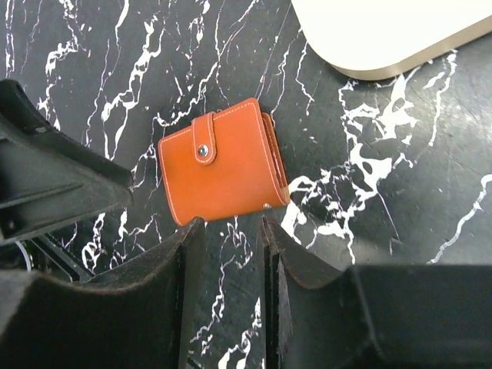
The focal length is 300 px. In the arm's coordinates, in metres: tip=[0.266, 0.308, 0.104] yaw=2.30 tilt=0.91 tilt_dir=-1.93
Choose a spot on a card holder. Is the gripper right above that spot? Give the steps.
Card holder: at (223, 167)
Going straight down, the gripper lands at: (289, 200)
Error right in the picture: about -0.050 m
Error up in the picture: about 0.023 m
Picture right, in the arm's axes = (cos(yaw), sin(yaw)) = (cos(2.30), sin(2.30)) = (-0.666, 0.746)
Picture up, in the arm's axes = (-sin(yaw), cos(yaw)) = (-0.746, -0.666)
Move = error right * picture right + error up * picture up = -0.050 * (-0.666, 0.746) + 0.023 * (-0.746, -0.666) = (0.016, -0.053) m
Goal = tip + move = (0.266, 0.308) + (0.016, -0.053) = (0.282, 0.255) m
Distance to move = sqrt(0.016^2 + (-0.053)^2) = 0.055 m
Lined up (within 0.02 m)? 0.055 >= 0.02, so no
